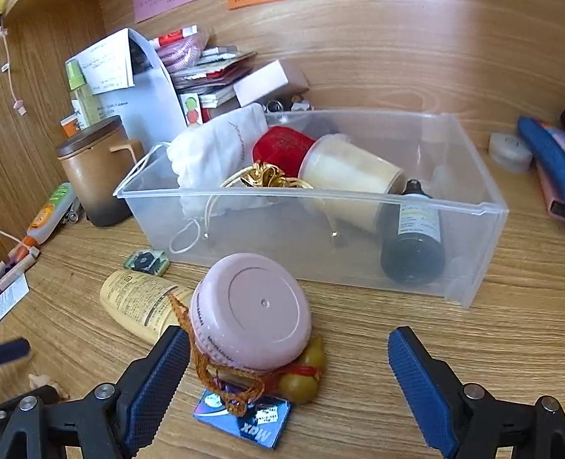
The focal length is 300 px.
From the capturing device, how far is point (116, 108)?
356mm

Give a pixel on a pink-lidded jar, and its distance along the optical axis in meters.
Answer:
[251, 315], 0.136 meters

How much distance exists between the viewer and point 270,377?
0.131 metres

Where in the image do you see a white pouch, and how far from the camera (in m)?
(215,147), 0.245 m

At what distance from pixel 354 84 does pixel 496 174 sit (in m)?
0.217

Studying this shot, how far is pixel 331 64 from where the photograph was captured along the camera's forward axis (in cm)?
35.3

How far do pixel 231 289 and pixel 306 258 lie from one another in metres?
0.064

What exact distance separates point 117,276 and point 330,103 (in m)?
0.343

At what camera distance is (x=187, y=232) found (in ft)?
0.685

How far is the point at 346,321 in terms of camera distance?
17.3cm

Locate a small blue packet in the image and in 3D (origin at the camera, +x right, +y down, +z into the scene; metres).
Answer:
(244,420), at (-0.020, 0.095, 0.125)

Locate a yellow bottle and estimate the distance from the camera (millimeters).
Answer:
(139, 305), 175 millimeters

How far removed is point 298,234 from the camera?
0.175 m

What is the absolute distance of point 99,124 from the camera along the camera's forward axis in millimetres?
293

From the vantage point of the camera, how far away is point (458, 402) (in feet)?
0.194

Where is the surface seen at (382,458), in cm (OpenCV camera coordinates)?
(4.8, 10.8, 10.3)

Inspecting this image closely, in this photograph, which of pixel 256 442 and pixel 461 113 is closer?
pixel 256 442

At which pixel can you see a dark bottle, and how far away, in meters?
(414,234), 0.145 meters

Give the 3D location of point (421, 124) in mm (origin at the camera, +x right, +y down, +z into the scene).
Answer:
(130, -102, 246)

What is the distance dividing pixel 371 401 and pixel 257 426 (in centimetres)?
6.0

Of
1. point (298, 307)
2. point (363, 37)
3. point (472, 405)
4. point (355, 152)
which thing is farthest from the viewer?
point (363, 37)

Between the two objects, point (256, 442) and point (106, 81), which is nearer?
point (256, 442)

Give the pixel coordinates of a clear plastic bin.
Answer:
(459, 262)
